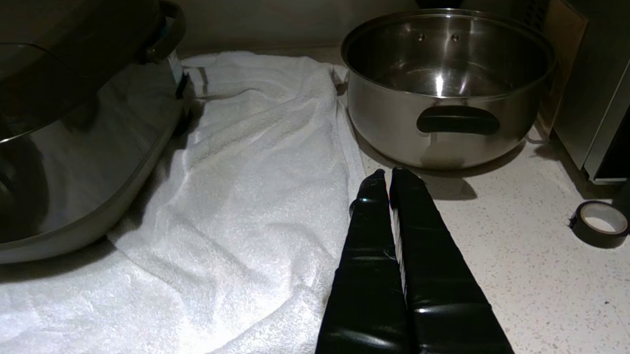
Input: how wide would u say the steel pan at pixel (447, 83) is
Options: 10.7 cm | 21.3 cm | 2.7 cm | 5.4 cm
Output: 21.3 cm
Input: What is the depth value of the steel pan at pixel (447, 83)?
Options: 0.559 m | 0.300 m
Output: 0.559 m
